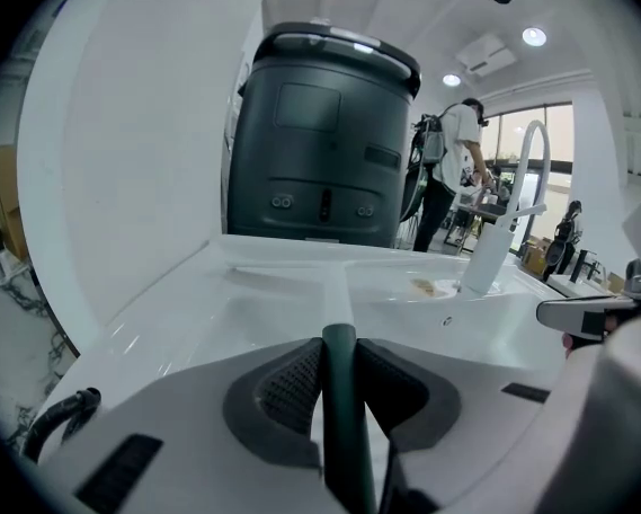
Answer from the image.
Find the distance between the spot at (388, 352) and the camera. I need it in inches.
About 3.2 in from the camera.
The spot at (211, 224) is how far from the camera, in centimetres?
It's 25.2 cm away.
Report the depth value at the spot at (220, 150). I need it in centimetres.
Around 23.3 cm.
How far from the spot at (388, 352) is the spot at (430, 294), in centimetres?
I get 17.1 cm.
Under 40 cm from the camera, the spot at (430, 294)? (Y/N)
Y.
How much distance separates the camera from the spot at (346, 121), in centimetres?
Roughly 36.1 cm.
